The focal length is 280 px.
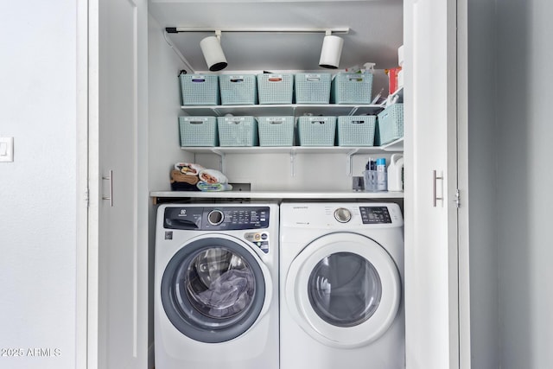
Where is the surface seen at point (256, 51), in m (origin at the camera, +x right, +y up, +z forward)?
(-0.15, 0.96, 2.02)

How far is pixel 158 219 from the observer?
5.04ft

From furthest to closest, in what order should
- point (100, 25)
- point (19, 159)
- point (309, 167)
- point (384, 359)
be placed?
1. point (309, 167)
2. point (384, 359)
3. point (19, 159)
4. point (100, 25)

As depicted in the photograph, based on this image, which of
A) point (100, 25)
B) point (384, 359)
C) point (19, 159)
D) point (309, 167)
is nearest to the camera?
point (100, 25)

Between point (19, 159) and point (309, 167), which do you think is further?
point (309, 167)

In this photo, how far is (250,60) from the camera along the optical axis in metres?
2.17

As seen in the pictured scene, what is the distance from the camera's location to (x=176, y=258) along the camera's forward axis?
4.87 feet

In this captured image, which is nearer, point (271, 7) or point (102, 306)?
point (102, 306)

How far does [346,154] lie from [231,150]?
3.15 ft

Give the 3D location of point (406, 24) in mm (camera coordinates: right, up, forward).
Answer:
(604, 743, 1296)

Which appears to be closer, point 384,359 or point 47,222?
point 47,222

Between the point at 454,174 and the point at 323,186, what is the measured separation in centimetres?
150

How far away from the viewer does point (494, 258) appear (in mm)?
1171

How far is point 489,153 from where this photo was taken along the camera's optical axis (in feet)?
3.83

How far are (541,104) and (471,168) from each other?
31 cm

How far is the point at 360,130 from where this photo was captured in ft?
6.47

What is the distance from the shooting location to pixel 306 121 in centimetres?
198

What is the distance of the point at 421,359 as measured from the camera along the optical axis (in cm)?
116

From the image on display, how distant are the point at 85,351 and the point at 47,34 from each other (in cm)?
122

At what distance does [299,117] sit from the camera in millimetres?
2023

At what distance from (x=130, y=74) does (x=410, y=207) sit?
1391 millimetres

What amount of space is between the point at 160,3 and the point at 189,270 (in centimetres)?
149

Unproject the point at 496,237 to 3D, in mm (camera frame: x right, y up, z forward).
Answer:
(921, -221, 1168)
